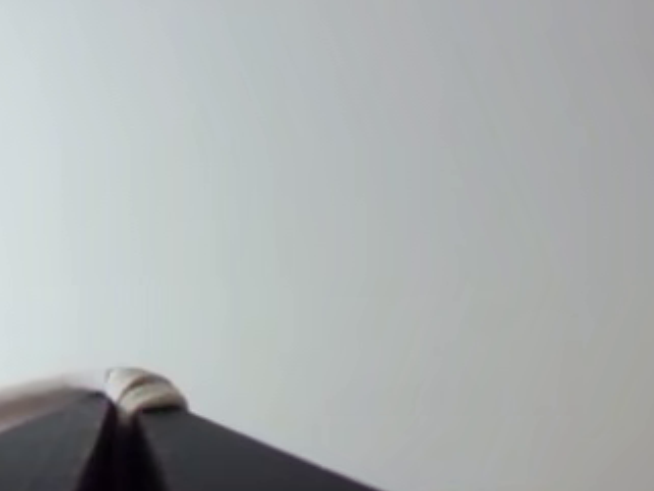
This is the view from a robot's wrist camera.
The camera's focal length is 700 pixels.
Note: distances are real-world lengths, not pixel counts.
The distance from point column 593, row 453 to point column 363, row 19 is 54 centimetres.
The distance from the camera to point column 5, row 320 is 75 centimetres.
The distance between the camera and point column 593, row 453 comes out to 70 centimetres.
